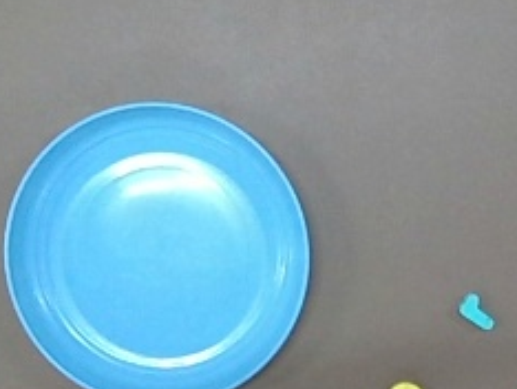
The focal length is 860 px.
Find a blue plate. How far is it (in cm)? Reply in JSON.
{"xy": [157, 253], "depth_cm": 57.2}
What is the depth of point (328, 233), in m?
0.57
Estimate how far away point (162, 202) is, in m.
0.57
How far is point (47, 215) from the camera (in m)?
0.56
